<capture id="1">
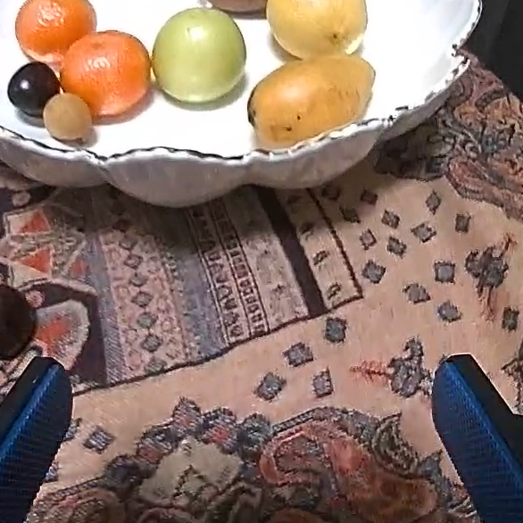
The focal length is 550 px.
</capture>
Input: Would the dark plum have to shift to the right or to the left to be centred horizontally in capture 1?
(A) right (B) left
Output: A
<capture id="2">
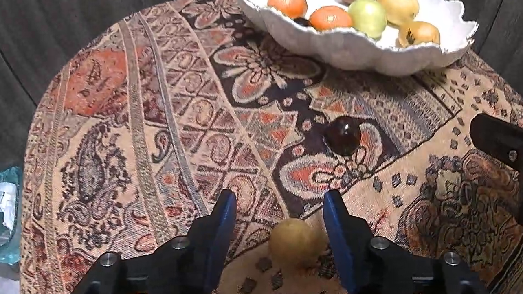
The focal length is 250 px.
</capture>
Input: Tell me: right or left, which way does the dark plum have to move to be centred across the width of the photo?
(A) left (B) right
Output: A
